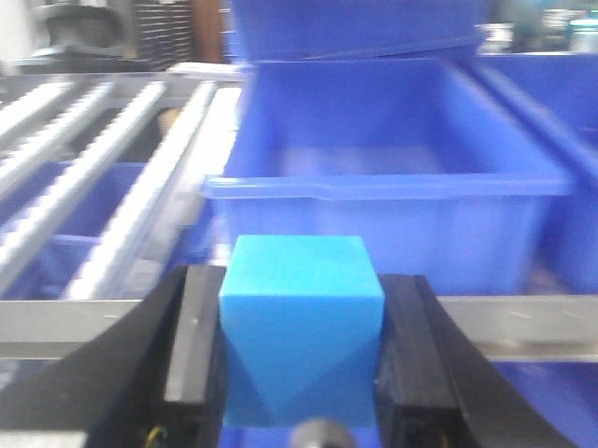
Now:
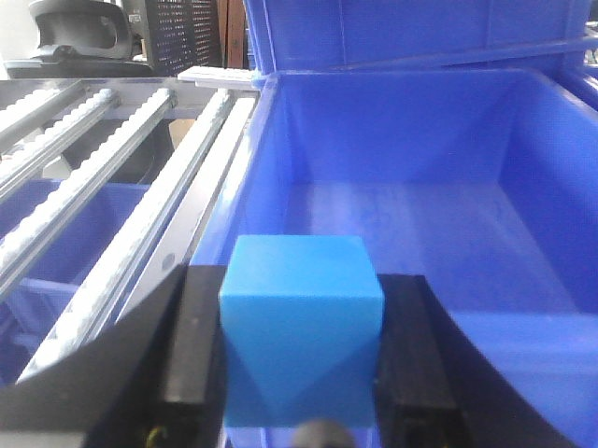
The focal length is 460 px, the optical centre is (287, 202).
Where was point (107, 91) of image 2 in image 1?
[109, 84]
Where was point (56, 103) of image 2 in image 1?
[64, 95]
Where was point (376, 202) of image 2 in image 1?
[334, 160]
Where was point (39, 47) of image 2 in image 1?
[47, 47]
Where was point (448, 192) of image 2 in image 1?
[388, 152]
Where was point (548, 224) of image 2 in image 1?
[452, 166]
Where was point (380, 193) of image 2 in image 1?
[338, 154]
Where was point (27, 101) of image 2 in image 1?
[40, 93]
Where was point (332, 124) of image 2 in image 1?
[300, 102]
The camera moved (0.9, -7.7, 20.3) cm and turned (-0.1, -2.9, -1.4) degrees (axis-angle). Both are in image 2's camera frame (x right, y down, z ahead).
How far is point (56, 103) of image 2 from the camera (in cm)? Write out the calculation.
In image 1: (64, 95)
Lens distortion: small
Without the rotation = (64, 95) rotated by (0.1, 2.9, 1.4) degrees = (95, 92)
Shift in x = 95 - 56 = 39 px
Pixels from centre = 95 - 287 = -192 px
Depth = (focal length · move right - pixels from centre · move ahead) / shift = (460 · 0.9 - (-192) · 20.3) / 39 = (414 - (-3897.6)) / 39 = 4311.6 / 39 = 110.6 cm
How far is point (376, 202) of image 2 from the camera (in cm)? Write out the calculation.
In image 1: (334, 160)
Lens distortion: small
Without the rotation = (334, 160) rotated by (0.1, 2.9, 1.4) degrees = (359, 160)
Shift in y = 160 - 202 = -42 px
Pixels from centre = 160 - 202 = -42 px
Depth = (focal length · move down - pixels from centre · move ahead) / shift = (460 · (-7.7) - (-42) · 20.3) / (-42) = (-3542 - (-852.6)) / (-42) = -2689.4 / (-42) = 64.0 cm
